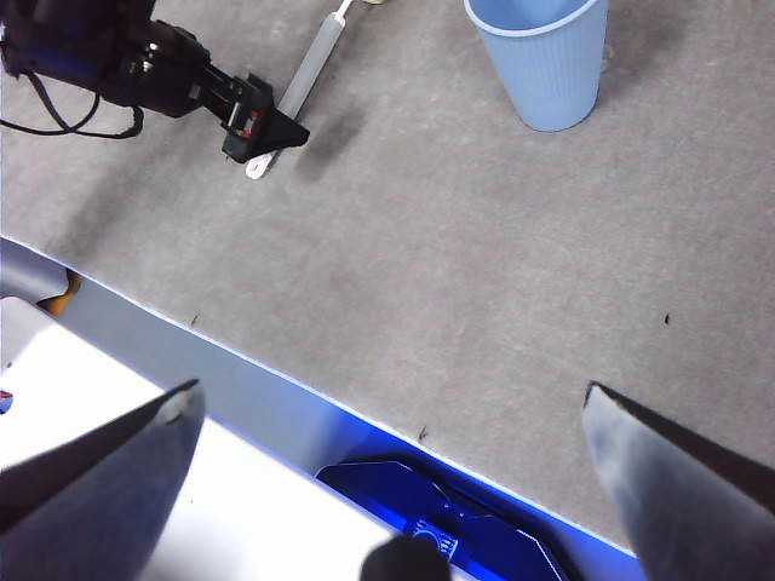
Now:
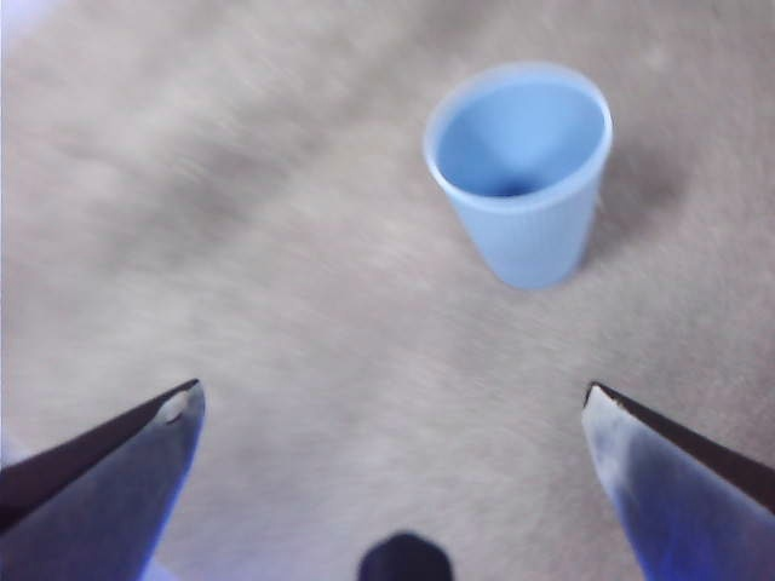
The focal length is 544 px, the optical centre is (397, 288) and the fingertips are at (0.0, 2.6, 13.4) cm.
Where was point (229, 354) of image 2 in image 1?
[312, 214]
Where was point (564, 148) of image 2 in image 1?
out of view
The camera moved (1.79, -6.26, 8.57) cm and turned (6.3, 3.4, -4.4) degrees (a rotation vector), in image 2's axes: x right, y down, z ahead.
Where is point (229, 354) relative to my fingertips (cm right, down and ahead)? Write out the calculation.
In image 1: (312, 214)
Lens distortion: small
With the camera's turn undone = (312, 214) rotated by (-6.3, -3.4, 4.4) degrees = (283, 266)
Shift in y = 266 - 354 = -88 px
Pixels from centre = 266 - 288 = -22 px
Depth = (focal length × move down - pixels from centre × move ahead) / shift = (544 × (-6.26) - (-22) × 8.57) / (-88) = (-3405.44 - (-188.54)) / (-88) = -3216.9 / (-88) = 36.6 cm
Right of the camera = (x - centre x) × depth / focal length = (229 - 397) × 36.6 / 544 = -11.3 cm
Down from the camera = (y - centre y) × depth / focal length = (354 - 288) × 36.6 / 544 = 4.4 cm
Offset = (right, down, depth) - fingertips = (-11.3, 4.4, 36.6) - (0.0, 2.6, 13.4) = (-11.3, 1.8, 23.2) cm
Would the fingertips close on that exact spot? no
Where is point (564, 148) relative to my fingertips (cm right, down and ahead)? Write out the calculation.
In image 1: out of view, so can't triangulate
Depth ≈ 28.7 cm
Right of the camera = (x - centre x) × depth / focal length = (564 - 397) × 28.7 / 544 = 8.8 cm
Down from the camera = (y - centre y) × depth / focal length = (148 - 288) × 28.7 / 544 = -7.4 cm
Offset = (right, down, depth) - fingertips = (8.8, -7.4, 28.7) - (0.0, 2.6, 13.4) = (8.8, -10.0, 15.3) cm
Would the fingertips close on that exact spot? no
